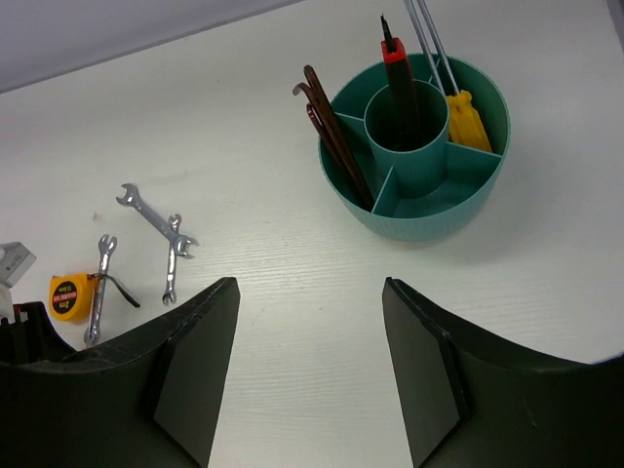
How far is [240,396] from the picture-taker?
0.382 metres

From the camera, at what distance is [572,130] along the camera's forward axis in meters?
0.354

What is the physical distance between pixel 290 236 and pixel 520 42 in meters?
0.312

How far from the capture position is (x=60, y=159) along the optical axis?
558mm

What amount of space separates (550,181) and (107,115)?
565 mm

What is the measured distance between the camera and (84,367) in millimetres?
63

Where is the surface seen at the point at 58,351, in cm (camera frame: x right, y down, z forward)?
(-25.2, 12.0, 38.2)

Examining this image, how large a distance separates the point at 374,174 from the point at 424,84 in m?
0.098

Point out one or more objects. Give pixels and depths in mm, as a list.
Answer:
- tape measure (68, 295): 457 mm
- orange-handled screwdriver (467, 109): 314 mm
- teal divided cup (419, 219): 281 mm

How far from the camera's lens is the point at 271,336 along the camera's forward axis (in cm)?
38.9

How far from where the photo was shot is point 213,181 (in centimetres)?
46.3

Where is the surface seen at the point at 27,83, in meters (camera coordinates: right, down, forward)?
(-0.474, -0.252, 0.641)

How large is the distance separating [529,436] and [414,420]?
0.053 metres

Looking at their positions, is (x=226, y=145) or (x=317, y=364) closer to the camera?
(x=317, y=364)

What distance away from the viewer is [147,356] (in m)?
0.073

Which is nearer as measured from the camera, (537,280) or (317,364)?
(537,280)

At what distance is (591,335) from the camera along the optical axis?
0.307 metres

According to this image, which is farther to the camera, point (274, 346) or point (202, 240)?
point (202, 240)
